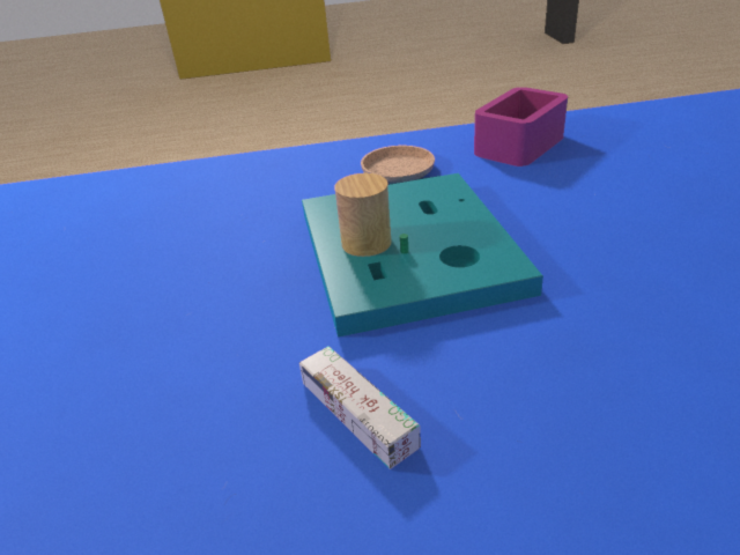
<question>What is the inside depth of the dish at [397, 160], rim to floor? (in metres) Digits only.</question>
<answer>0.008</answer>
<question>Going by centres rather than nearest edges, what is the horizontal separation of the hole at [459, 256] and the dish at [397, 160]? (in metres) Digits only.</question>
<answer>0.170</answer>
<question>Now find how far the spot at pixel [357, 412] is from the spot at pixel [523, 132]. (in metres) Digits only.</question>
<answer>0.318</answer>
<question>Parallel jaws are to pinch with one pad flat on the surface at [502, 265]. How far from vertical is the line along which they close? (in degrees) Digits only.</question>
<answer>0</answer>
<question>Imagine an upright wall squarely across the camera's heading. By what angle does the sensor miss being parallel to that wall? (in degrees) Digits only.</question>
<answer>35</answer>
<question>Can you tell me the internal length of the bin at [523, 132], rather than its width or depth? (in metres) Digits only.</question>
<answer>0.067</answer>
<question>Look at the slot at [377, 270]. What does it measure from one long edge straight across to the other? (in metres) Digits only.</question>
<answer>0.009</answer>
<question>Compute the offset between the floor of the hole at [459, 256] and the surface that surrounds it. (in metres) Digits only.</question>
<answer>0.010</answer>
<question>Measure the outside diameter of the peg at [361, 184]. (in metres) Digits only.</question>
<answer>0.034</answer>
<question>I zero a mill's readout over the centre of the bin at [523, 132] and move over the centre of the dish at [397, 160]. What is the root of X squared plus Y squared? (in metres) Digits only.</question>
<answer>0.120</answer>
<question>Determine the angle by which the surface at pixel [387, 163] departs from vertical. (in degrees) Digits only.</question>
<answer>90</answer>
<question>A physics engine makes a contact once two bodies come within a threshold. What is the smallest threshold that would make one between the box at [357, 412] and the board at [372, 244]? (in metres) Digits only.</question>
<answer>0.026</answer>
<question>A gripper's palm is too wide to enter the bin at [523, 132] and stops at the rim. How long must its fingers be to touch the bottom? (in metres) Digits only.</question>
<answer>0.031</answer>
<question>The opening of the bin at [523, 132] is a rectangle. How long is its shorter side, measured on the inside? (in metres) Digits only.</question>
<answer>0.040</answer>
